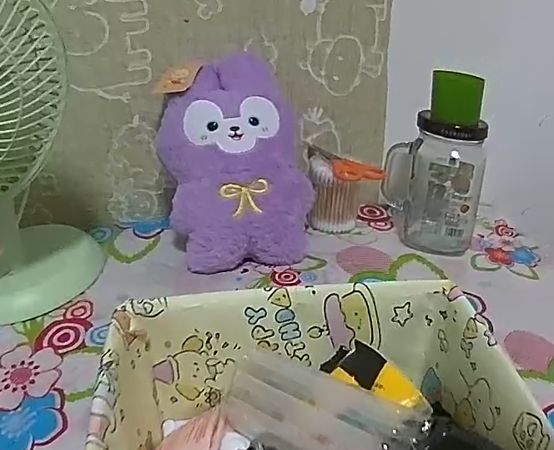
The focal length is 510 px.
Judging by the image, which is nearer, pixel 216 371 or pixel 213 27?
pixel 216 371

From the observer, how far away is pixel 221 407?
0.274m

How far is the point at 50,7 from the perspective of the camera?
48.2cm

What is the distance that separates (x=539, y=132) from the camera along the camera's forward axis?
642mm

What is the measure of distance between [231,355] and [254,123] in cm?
27.0

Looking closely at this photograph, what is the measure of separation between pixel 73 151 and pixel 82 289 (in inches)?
7.11

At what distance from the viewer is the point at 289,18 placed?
538 mm

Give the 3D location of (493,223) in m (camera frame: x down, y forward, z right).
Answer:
(-0.013, 0.609, 0.270)

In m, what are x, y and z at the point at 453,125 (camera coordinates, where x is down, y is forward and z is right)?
(-0.103, 0.475, 0.169)

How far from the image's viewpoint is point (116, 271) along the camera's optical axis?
0.494 meters

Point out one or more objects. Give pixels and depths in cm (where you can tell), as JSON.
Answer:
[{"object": "yellow pack", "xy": [379, 382], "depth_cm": 22.6}, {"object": "clear plastic packet", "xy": [329, 428]}, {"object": "cotton-swab pot", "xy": [337, 194], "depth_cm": 54.9}, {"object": "green cup", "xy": [457, 98], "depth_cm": 46.8}, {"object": "purple plush rabbit", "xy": [237, 169], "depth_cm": 47.3}]

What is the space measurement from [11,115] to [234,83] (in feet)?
0.790

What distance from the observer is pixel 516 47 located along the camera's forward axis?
23.07 inches

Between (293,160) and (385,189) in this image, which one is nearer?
(293,160)

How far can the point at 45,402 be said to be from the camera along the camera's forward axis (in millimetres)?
329

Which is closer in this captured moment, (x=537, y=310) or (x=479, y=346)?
(x=479, y=346)

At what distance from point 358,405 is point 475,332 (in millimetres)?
85

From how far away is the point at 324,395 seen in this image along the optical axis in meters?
0.220
